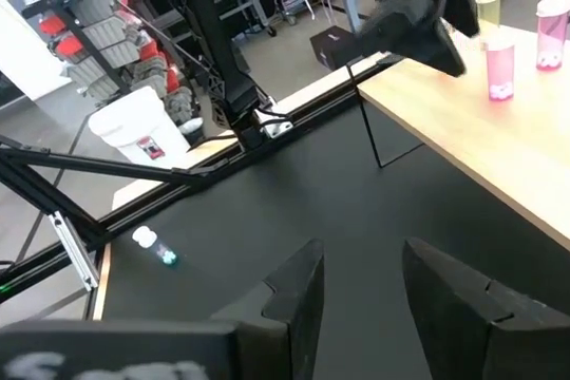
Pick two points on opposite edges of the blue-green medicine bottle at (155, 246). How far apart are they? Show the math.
True size ≈ 7.9 cm
Edges: (137, 229), (173, 264)
Apparent size = sqrt((173 - 137)^2 + (264 - 229)^2) = 50 px
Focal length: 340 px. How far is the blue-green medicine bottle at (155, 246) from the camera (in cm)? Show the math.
Depth = focal length * true size / apparent size = 340 * 7.9 / 50 = 53.7 cm
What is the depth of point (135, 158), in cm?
225.8
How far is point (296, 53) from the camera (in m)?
3.35
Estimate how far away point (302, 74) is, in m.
2.95
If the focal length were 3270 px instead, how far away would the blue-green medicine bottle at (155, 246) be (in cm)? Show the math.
Depth = focal length * true size / apparent size = 3270 * 7.9 / 50 = 516.7 cm
